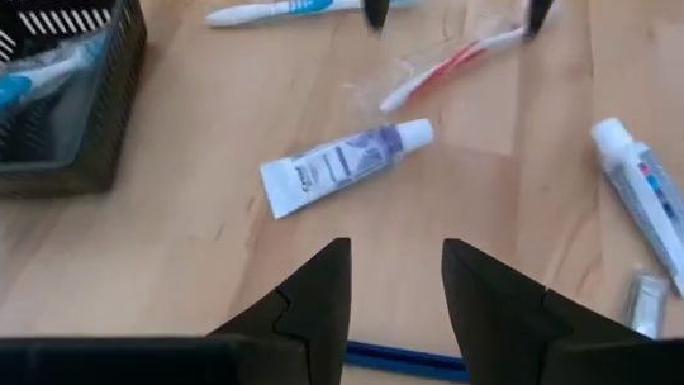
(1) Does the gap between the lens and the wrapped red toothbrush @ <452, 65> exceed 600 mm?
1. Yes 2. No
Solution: 2
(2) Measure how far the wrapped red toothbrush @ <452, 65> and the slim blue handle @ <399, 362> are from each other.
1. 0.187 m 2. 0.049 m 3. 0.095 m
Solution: 1
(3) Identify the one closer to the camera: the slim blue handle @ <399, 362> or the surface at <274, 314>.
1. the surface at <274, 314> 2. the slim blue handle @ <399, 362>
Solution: 1
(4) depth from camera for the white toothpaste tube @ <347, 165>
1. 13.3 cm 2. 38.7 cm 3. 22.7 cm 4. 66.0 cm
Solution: 3
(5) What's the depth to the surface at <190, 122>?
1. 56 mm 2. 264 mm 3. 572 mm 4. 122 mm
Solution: 2
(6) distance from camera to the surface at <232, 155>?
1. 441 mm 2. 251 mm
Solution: 2
